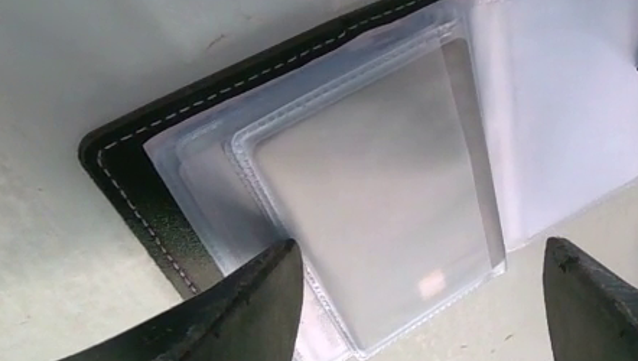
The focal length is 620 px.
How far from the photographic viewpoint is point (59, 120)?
125mm

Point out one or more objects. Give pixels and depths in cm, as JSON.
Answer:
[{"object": "holder", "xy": [146, 192], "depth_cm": 13.6}, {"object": "pale grey card", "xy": [377, 192], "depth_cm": 15.7}]

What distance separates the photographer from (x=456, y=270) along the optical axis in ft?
0.615

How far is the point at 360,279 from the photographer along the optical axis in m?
0.171

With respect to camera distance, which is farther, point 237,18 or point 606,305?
point 237,18

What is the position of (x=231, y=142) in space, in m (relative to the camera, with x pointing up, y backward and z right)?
(0.008, -0.134, -0.017)

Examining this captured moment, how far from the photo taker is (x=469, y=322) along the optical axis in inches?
9.09

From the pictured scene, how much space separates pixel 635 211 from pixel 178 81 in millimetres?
194

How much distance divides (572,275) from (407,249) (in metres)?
0.066

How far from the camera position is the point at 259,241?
153 mm

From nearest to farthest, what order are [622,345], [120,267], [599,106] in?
[622,345] < [120,267] < [599,106]

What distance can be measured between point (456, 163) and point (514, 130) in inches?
0.77

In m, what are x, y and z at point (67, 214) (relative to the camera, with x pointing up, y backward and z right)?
(-0.007, -0.137, -0.050)

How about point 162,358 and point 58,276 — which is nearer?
point 162,358

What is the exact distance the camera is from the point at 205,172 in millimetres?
138

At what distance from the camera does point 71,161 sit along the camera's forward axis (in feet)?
0.428

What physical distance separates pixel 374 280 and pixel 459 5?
78 mm

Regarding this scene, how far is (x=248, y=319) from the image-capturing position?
10.8 centimetres
